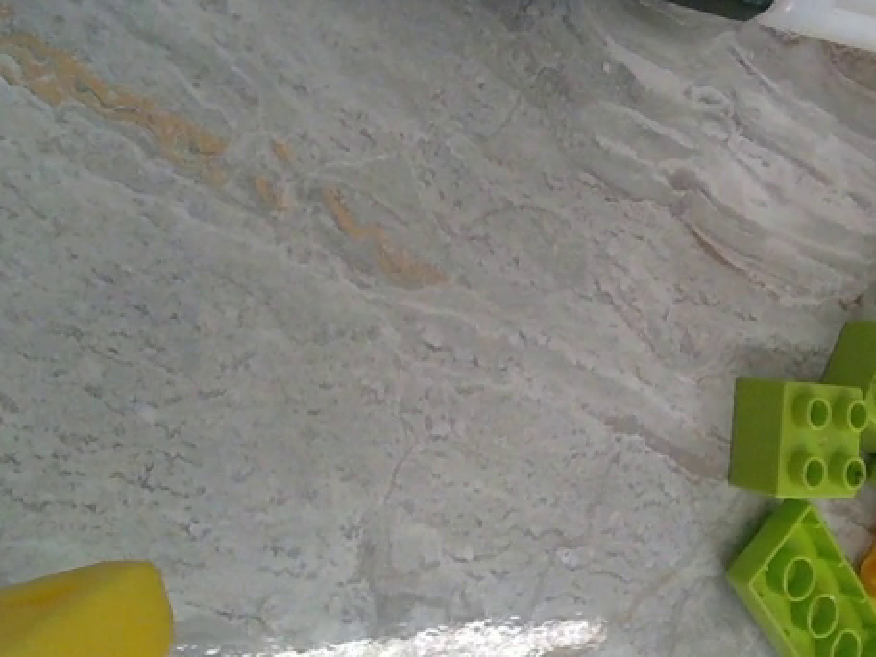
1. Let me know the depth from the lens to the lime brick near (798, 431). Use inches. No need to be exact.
8 inches.
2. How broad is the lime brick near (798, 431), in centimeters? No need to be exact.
4 centimeters.
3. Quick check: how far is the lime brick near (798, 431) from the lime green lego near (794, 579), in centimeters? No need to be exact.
5 centimeters.
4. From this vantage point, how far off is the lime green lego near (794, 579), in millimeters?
220 millimeters.
